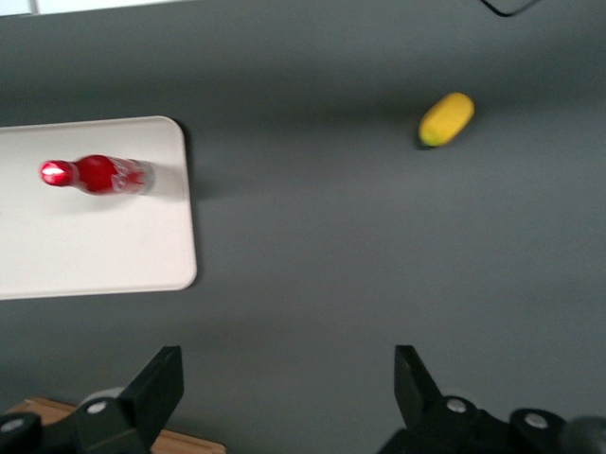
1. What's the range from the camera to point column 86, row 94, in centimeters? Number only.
55.0
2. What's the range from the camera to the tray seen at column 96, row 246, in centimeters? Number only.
57.5
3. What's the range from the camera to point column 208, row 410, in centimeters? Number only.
60.1
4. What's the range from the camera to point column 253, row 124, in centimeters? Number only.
55.1
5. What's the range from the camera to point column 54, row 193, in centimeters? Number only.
56.8
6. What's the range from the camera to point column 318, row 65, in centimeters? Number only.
54.1
